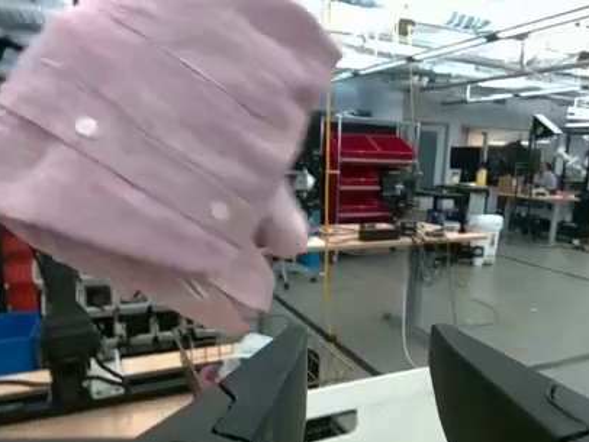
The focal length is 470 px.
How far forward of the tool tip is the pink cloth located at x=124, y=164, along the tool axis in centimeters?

Looks like 22.6 cm.

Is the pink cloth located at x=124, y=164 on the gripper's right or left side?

Going by the photo, left.

